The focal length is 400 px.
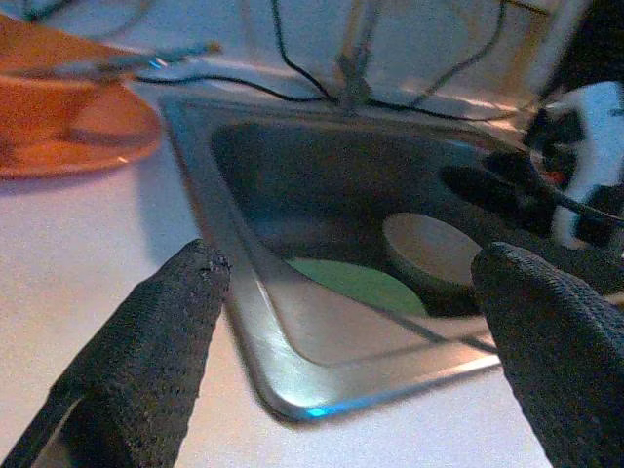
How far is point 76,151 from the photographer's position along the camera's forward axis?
0.293 meters

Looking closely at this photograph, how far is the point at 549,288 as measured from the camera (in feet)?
0.252

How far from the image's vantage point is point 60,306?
18.5 cm

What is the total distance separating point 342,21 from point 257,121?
0.207 metres

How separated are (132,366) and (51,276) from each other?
176mm

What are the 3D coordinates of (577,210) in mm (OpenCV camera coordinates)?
(151, -14, 226)

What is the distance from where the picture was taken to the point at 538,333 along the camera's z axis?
0.078 m

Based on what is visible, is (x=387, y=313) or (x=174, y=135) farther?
(x=174, y=135)

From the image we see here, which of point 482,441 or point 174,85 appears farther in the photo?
point 174,85

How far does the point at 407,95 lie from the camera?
66.5cm

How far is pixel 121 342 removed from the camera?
6.2 cm

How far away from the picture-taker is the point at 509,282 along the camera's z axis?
87 millimetres

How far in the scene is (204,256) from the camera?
9.0cm

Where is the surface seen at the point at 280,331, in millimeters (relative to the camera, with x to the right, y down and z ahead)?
(-17, 48, 198)

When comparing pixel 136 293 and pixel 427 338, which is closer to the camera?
pixel 136 293

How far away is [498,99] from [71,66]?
71.1 centimetres

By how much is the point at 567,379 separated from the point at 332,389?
12.3 centimetres

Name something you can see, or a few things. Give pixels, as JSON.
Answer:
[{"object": "pale bowl", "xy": [429, 253]}]
